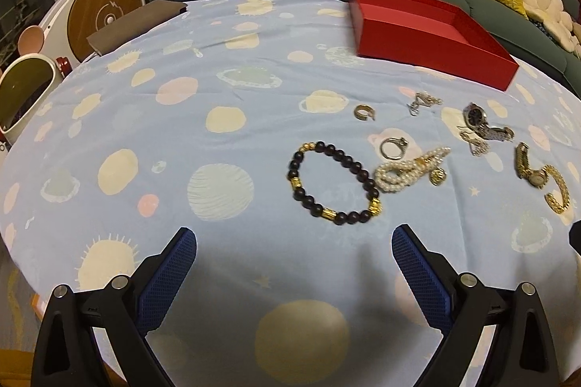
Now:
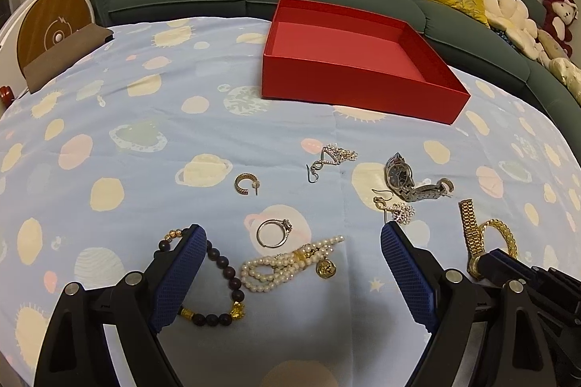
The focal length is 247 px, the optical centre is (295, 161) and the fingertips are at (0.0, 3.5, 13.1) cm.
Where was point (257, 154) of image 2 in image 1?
[366, 93]
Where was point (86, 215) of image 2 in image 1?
[200, 138]
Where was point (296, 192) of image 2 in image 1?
[402, 121]
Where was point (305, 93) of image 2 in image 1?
[393, 54]
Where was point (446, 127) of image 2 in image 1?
[501, 93]
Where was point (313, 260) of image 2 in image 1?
[430, 166]
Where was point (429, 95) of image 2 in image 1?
[487, 64]
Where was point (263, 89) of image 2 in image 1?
[359, 48]
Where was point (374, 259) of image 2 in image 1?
[470, 173]
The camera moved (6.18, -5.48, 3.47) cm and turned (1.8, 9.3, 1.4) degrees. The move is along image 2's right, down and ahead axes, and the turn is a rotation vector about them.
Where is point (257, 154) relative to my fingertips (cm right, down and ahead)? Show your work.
Same point in image 1: (366, 93)
Lens distortion: too large to triangulate
Depth ≈ 20.4 cm
Right of the camera = (x − centre x) × depth / focal length = (257 − 295) × 20.4 / 247 = -3.1 cm
Down from the camera = (y − centre y) × depth / focal length = (154 − 161) × 20.4 / 247 = -0.6 cm
Offset = (right, down, depth) − fingertips = (-3.1, -0.6, 20.4) − (0.0, 3.5, 13.1) = (-3.1, -4.1, 7.3) cm
Between the fingers? no
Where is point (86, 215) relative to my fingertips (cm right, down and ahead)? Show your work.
Same point in image 1: (200, 138)
Lens distortion: too large to triangulate
Depth ≈ 14.3 cm
Right of the camera ≈ -17.0 cm
Down from the camera ≈ 4.3 cm
Offset = (right, down, depth) − fingertips = (-17.0, 4.3, 14.3) − (0.0, 3.5, 13.1) = (-17.0, 0.8, 1.2) cm
Between the fingers? no
